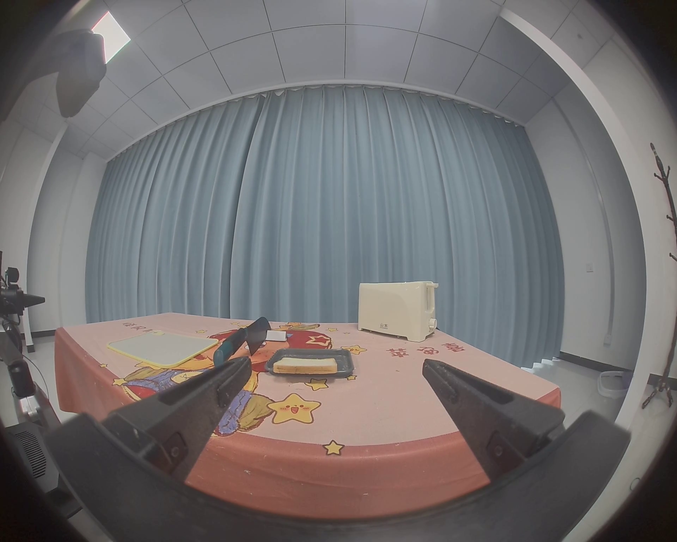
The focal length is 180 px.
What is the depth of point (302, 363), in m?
0.263
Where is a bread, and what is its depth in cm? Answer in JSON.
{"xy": [287, 366], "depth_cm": 25.3}
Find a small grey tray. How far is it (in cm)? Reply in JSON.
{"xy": [344, 360], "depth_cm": 34.0}
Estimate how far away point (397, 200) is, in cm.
124.3
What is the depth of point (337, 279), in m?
1.190
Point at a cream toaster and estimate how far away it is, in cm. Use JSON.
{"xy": [400, 309], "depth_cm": 47.4}
